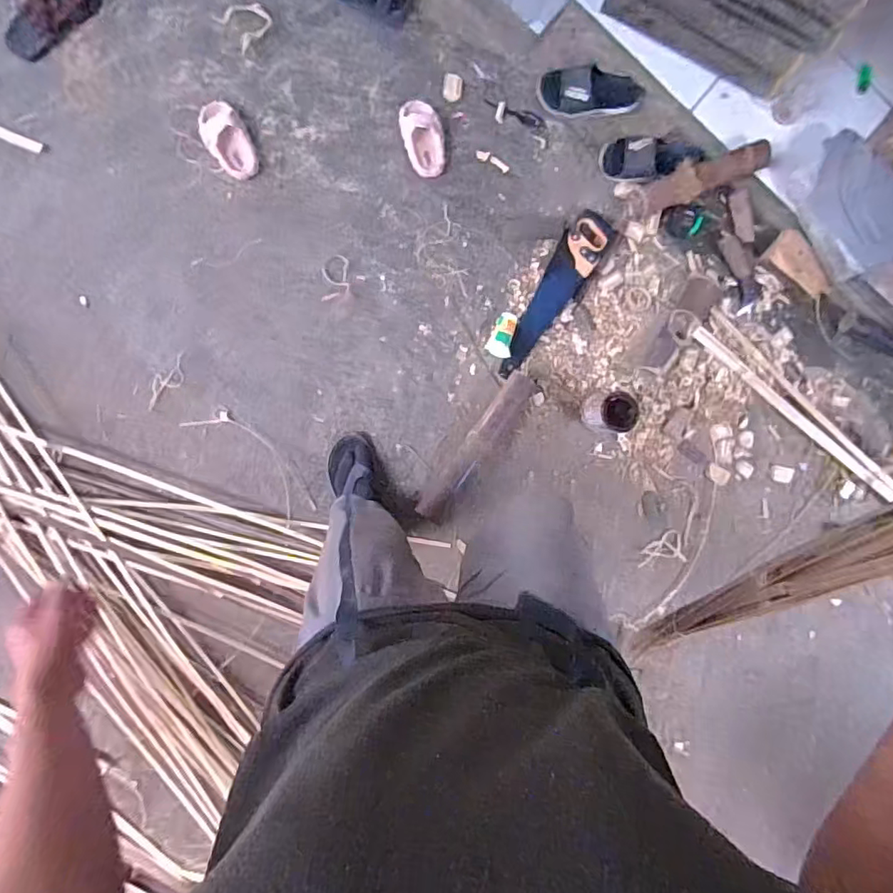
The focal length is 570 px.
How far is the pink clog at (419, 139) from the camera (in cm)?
142.9
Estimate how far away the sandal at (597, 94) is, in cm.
145.3
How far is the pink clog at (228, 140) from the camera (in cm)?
137.0
